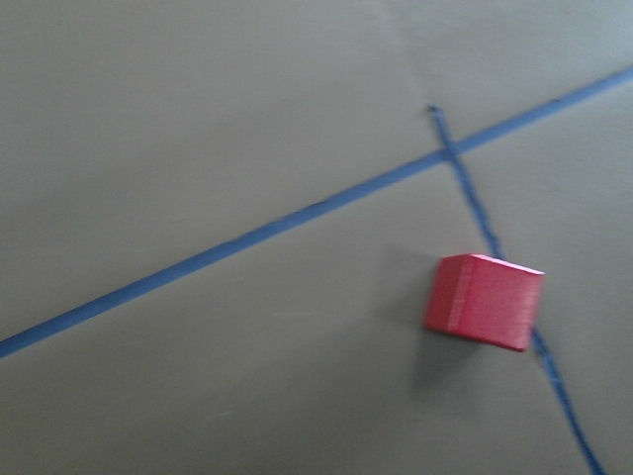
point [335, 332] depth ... 32.5cm
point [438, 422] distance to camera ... 32.4cm
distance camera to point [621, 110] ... 36.4cm
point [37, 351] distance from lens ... 30.6cm
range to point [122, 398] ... 30.8cm
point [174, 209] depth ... 32.5cm
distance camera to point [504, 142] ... 35.2cm
